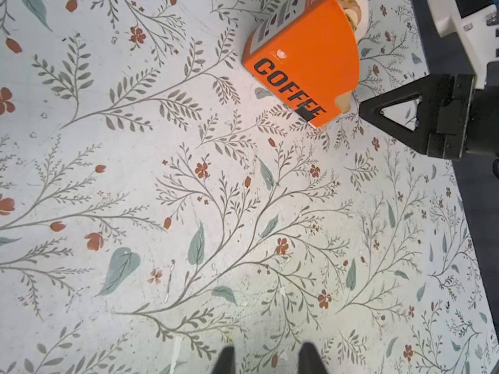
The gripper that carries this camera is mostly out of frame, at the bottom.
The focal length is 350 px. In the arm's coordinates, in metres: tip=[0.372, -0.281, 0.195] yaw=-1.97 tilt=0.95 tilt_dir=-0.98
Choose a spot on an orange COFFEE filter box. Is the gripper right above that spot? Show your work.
Orange COFFEE filter box: pixel (302, 48)
Where the gripper would land: (99, 312)
Offset right in the picture ~ 0.124 m
Offset up in the picture ~ 0.198 m
Picture right, in the arm's axes = (cos(yaw), sin(yaw)) = (cos(-1.97), sin(-1.97)) = (-0.389, -0.921)
Picture up, in the arm's axes = (-sin(yaw), cos(yaw)) = (0.921, -0.389)
Move = offset right * picture right + offset up * picture up = 0.124 * (-0.389, -0.921) + 0.198 * (0.921, -0.389) = (0.134, -0.191) m
New position = tip + move = (0.372, -0.281) + (0.134, -0.191) = (0.506, -0.472) m
Distance to move = sqrt(0.134**2 + (-0.191)**2) = 0.233 m
Lined up (within 0.02 m)? 0.233 >= 0.02, so no
